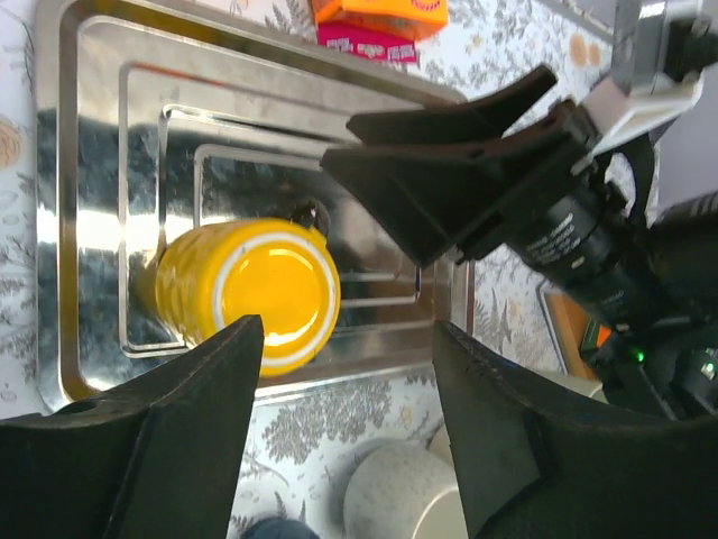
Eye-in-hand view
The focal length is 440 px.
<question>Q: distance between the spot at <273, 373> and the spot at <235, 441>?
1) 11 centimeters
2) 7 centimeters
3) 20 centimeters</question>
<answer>1</answer>
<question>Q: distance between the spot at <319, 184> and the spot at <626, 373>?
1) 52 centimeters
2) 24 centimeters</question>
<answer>2</answer>
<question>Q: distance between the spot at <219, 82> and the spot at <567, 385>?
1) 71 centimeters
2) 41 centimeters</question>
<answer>2</answer>
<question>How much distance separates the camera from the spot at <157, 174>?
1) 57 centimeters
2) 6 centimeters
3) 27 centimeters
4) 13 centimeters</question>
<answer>3</answer>
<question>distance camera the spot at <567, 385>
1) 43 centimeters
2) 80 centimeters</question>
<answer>1</answer>
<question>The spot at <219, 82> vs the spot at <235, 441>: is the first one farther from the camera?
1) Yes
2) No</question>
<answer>1</answer>
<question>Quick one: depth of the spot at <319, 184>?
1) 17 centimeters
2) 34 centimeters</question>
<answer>2</answer>
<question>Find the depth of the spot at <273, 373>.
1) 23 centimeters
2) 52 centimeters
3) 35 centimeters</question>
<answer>1</answer>
